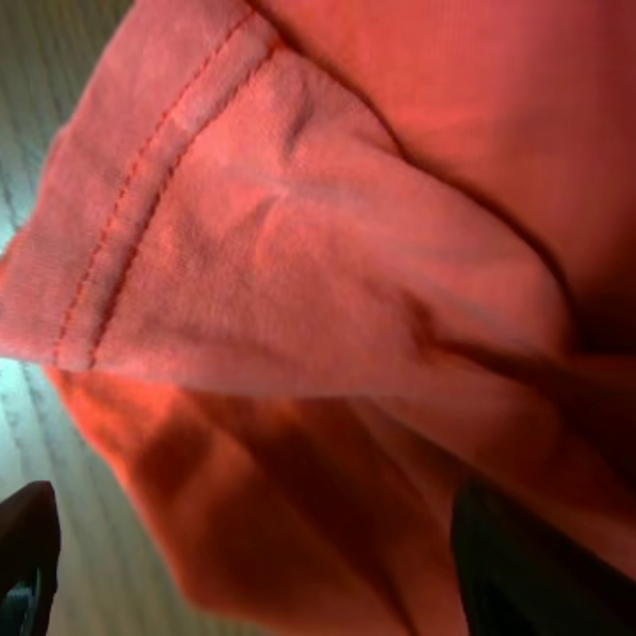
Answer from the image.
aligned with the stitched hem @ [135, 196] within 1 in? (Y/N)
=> N.
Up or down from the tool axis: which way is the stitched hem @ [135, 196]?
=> Up.
